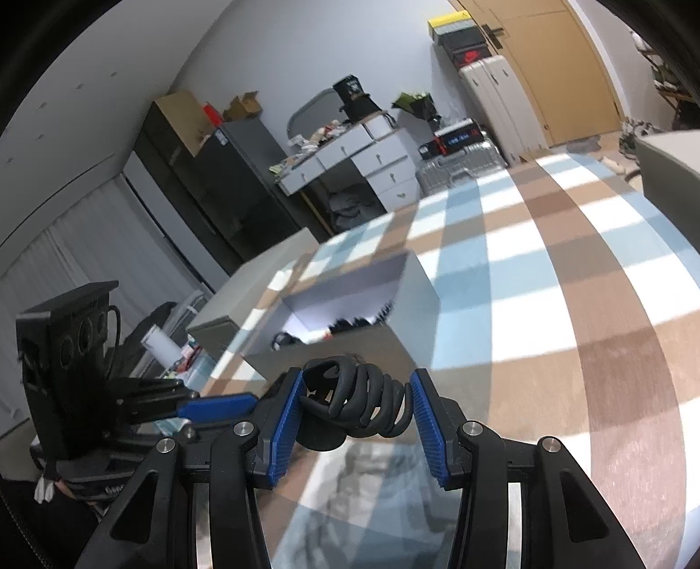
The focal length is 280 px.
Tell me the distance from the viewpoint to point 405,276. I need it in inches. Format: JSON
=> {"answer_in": 8.1}
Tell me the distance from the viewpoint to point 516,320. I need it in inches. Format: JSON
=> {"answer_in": 7.2}
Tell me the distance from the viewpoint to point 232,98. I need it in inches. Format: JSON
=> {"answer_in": 79.0}
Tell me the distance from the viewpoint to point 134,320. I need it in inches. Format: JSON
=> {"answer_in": 104.2}
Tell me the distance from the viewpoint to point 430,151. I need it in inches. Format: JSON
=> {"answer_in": 54.1}
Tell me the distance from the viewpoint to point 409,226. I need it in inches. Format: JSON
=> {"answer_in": 18.3}
